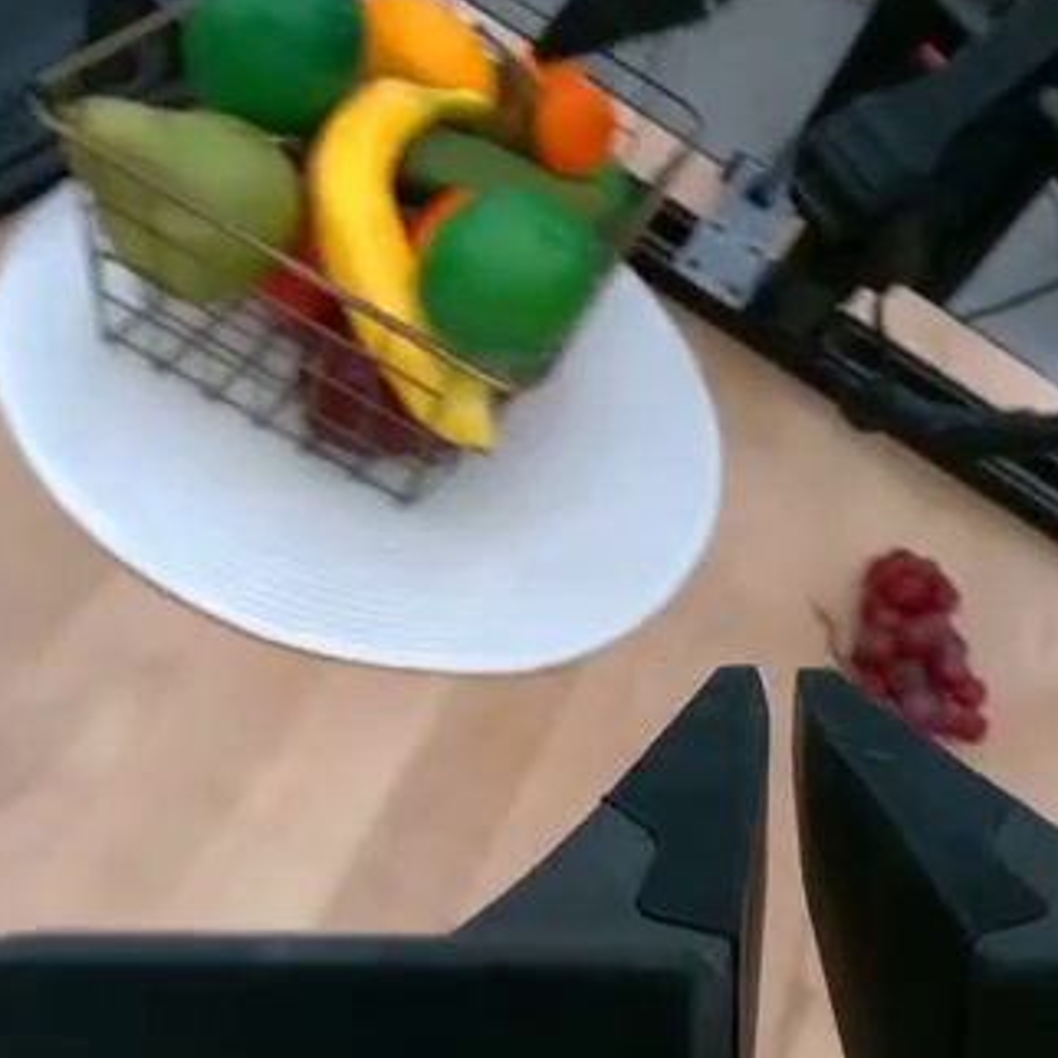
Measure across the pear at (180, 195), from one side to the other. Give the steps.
Real span ≈ 7.1 cm
Opposite edges: (167, 289), (192, 114)
Span in the image = √((192 − 167)² + (289 − 114)²) = 177 px
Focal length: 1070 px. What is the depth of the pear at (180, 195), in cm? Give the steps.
Depth = focal length × real span / span in the image = 1070 × 7.1 / 177 = 42.9 cm
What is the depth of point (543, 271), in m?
0.394
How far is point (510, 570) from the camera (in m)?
0.514
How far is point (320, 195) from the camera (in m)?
0.456
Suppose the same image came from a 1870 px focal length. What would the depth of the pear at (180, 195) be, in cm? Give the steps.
Depth = focal length × real span / span in the image = 1870 × 7.1 / 177 = 75.0 cm
